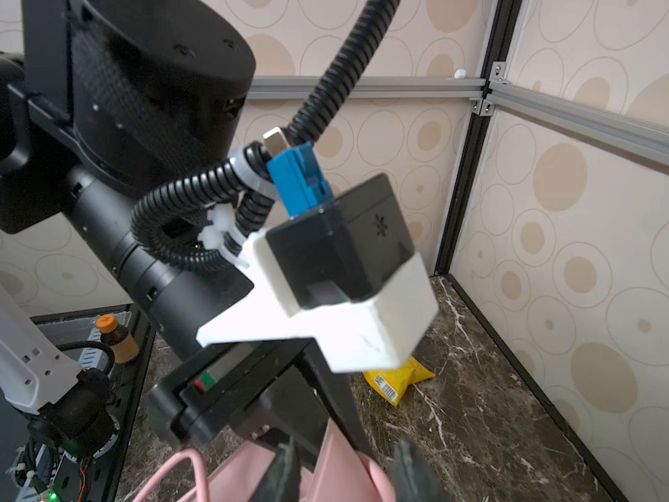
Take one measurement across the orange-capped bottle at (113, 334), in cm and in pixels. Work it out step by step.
True span: about 9.4 cm
Edge pixels: (101, 317), (131, 360)
Apparent span = sqrt((131 - 101)^2 + (360 - 317)^2) = 52 px
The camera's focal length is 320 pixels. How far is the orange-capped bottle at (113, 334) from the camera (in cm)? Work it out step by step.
Distance = focal length * true span / apparent span = 320 * 9.4 / 52 = 57.8 cm
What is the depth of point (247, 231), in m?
0.112
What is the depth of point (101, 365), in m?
0.537
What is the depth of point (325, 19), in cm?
52.6
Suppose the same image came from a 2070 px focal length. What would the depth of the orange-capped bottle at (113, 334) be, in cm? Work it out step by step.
Distance = focal length * true span / apparent span = 2070 * 9.4 / 52 = 374.2 cm
